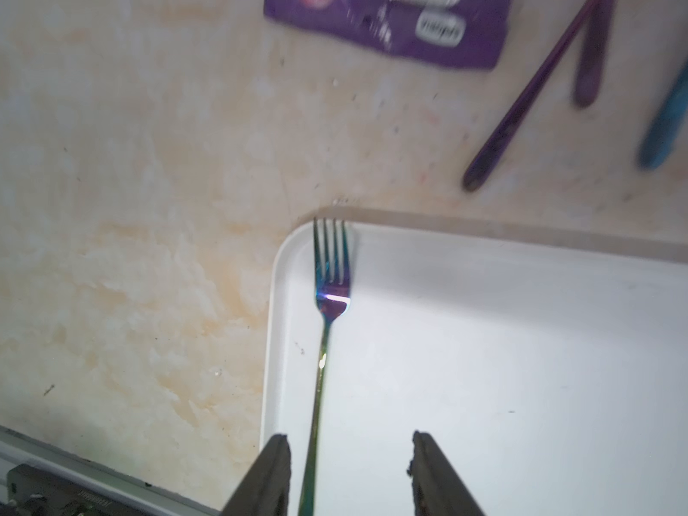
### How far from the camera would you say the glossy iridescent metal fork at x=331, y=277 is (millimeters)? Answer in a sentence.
The depth of the glossy iridescent metal fork at x=331, y=277 is 172mm.

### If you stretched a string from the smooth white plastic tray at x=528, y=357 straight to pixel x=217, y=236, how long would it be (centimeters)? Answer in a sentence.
Pixel x=217, y=236 lies at a distance from the smooth white plastic tray at x=528, y=357 of about 20.3cm.

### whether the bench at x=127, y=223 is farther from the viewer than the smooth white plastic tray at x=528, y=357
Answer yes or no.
yes

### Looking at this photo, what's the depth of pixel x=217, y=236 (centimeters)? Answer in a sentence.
Pixel x=217, y=236 is at a depth of 19.9cm.

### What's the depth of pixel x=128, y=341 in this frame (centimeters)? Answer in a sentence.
Seen from the camera, pixel x=128, y=341 lies at a depth of 23.2cm.

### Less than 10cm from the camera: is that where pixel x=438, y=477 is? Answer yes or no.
yes

